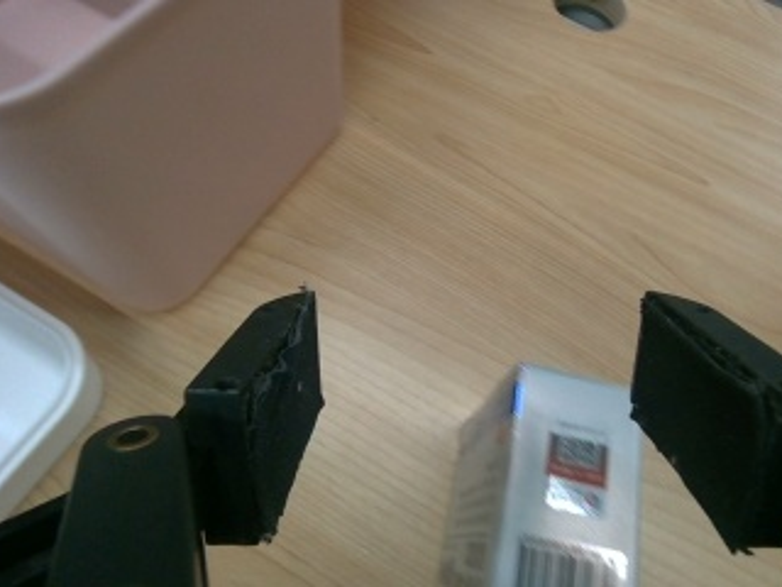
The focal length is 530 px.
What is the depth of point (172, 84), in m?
0.156
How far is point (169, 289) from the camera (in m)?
0.218
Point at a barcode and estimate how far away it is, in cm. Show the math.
Location: (555, 563)
Edge pixels: (519, 562), (624, 562)
Size in the image = 624 - 519 = 105 px
Actual size ≈ 2.6 cm
Depth = focal length · actual size / size in the image = 530 · 2.6 / 105 = 13.1 cm
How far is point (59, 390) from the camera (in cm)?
21.3
